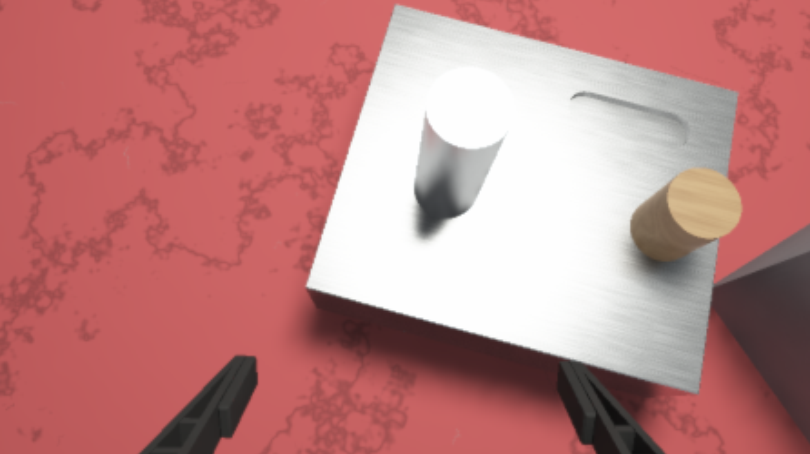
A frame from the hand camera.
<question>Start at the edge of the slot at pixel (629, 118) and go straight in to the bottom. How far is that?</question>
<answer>Roughly 0.4 cm</answer>
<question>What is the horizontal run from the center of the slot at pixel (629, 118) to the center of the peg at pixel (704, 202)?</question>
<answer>Roughly 4.9 cm</answer>
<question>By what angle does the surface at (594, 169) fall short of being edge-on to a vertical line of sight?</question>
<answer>Roughly 90°</answer>
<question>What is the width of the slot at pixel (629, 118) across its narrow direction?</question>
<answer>Roughly 1.5 cm</answer>
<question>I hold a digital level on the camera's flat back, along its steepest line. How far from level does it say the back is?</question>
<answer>Roughly 17°</answer>
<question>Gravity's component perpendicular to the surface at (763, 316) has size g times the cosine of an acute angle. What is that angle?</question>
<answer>Roughly 90°</answer>
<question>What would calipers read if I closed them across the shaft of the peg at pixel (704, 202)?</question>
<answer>Roughly 2.6 cm</answer>
